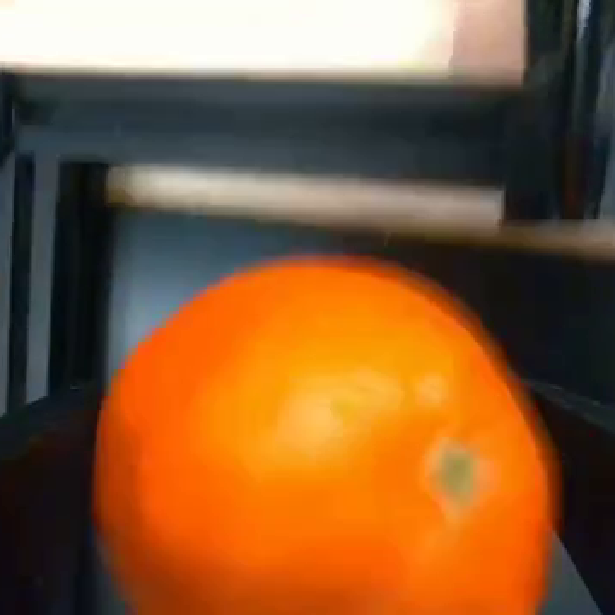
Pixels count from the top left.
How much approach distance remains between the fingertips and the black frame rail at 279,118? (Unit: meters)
0.022 meters
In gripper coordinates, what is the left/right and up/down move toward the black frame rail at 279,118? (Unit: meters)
left: 0.007 meters, then up: 0.054 meters
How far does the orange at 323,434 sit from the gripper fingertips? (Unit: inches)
1.3 inches
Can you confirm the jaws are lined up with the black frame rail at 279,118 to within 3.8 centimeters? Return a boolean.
false
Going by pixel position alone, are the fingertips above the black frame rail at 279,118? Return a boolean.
false
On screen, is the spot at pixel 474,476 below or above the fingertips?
below
